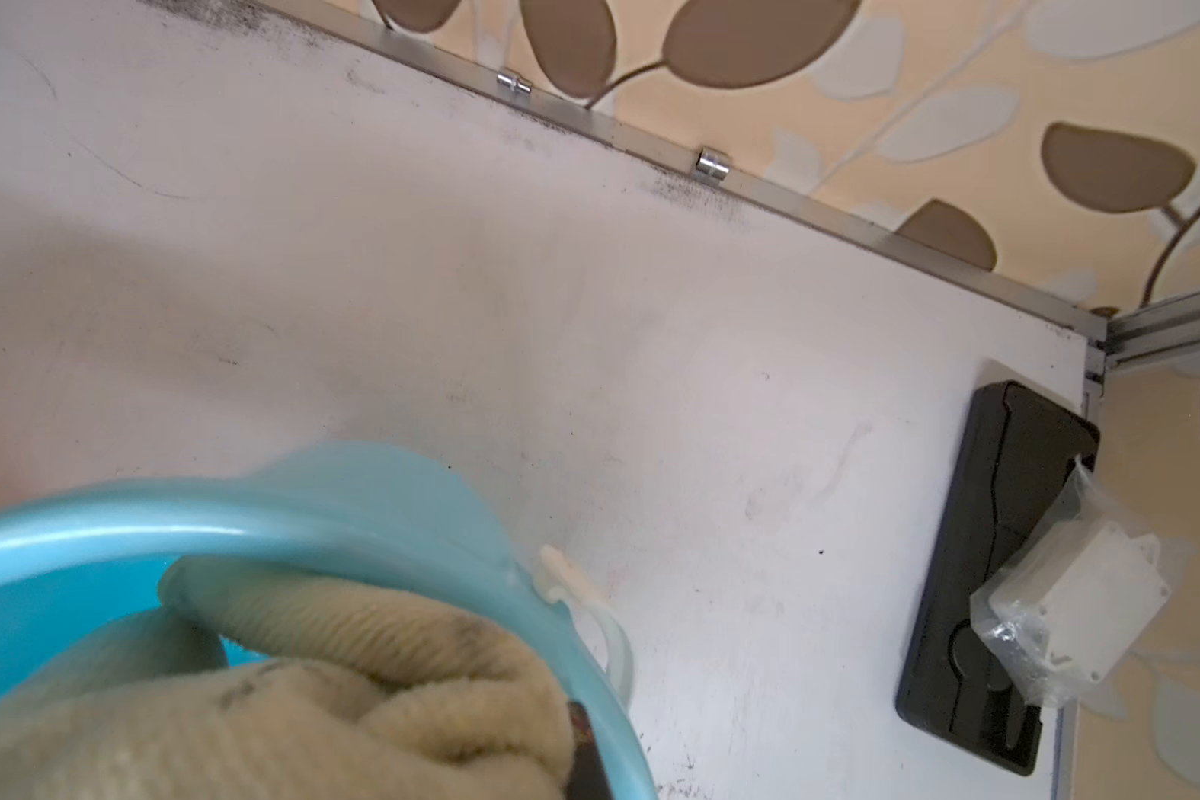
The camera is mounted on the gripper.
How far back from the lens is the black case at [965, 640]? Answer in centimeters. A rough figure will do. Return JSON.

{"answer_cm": 35}

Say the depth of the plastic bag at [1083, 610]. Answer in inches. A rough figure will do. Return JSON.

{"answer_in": 13}

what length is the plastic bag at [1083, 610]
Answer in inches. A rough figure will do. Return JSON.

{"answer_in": 5}

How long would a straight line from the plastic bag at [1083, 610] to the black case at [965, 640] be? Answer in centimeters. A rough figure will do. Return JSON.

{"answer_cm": 6}

